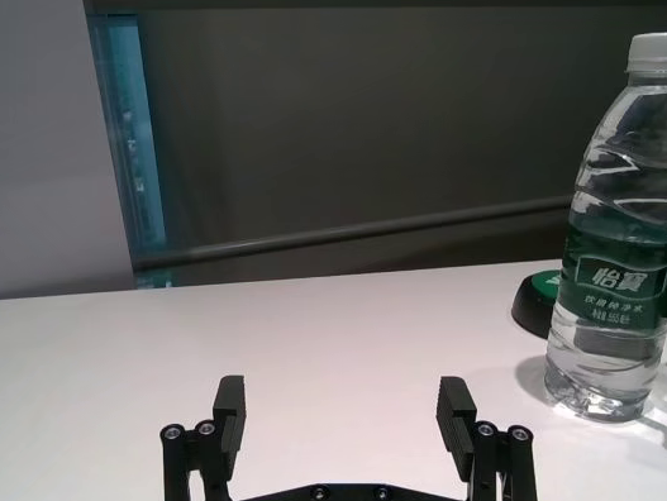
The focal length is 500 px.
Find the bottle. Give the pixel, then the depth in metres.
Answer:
(624,246), 0.282 metres

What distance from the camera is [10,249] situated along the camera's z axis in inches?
19.79

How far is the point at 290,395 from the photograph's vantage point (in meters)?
0.352

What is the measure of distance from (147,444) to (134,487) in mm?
35

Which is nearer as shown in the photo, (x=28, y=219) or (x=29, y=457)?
(x=29, y=457)

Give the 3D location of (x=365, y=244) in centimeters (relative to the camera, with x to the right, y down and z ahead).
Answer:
(6.8, -1.2, 107.3)

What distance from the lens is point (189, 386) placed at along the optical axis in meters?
0.363

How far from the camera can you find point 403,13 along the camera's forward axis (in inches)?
35.86

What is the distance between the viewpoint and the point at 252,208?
96.2 cm

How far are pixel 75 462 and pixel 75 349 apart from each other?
14.0cm

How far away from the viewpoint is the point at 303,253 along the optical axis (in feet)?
3.408

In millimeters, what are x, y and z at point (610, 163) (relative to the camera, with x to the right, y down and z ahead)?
(153, -48, 278)

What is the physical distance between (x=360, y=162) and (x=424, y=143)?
0.141 meters

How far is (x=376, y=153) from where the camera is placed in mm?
994

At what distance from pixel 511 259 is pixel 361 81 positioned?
56.7cm

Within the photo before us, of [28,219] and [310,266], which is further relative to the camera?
[310,266]

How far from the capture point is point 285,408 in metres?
0.339

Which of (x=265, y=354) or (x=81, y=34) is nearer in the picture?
(x=265, y=354)
